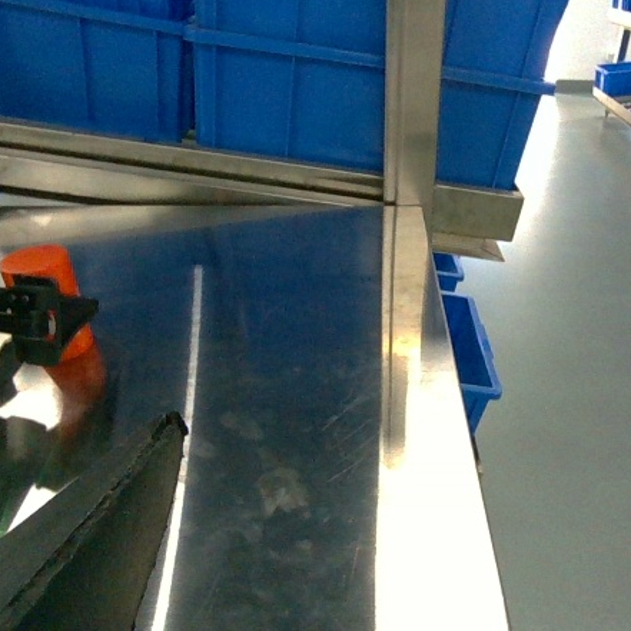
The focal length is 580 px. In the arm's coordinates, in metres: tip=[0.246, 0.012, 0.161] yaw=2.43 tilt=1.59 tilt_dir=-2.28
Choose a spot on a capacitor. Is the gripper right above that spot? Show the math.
Capacitor: pixel (36, 263)
Spot straight below the gripper: below the image
Offset right in the image ≈ -0.250 m
Offset up in the image ≈ 0.304 m
Image right, in the arm's axes = (cos(yaw), sin(yaw)) = (cos(2.43), sin(2.43)) = (-0.757, 0.653)
Image up, in the arm's axes = (-sin(yaw), cos(yaw)) = (-0.653, -0.757)
Move = offset right × image right + offset up × image up = -0.250 × (-0.757, 0.653) + 0.304 × (-0.653, -0.757) = (-0.009, -0.393) m
New position = tip + move = (0.246, 0.012) + (-0.009, -0.393) = (0.237, -0.381) m
Distance to move = √((-0.009)² + (-0.393)²) = 0.393 m
Lined up (within 0.02 m)? 0.393 ≥ 0.02, so no
